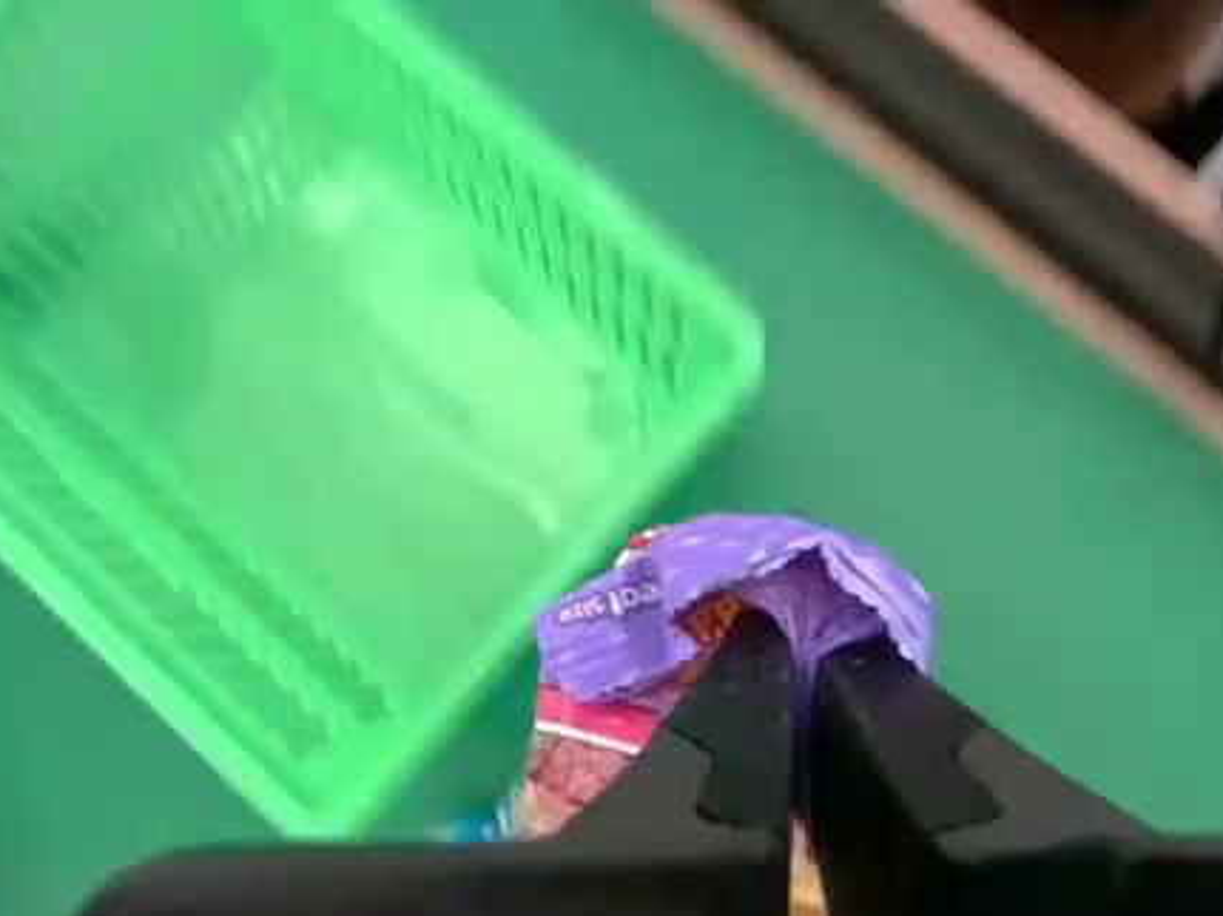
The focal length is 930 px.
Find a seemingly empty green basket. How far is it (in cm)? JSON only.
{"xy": [217, 374], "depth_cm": 21.1}
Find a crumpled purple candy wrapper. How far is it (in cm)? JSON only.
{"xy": [726, 604], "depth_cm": 10.1}
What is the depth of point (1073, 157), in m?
0.198
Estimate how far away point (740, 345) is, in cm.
15.3
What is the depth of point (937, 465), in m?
0.208
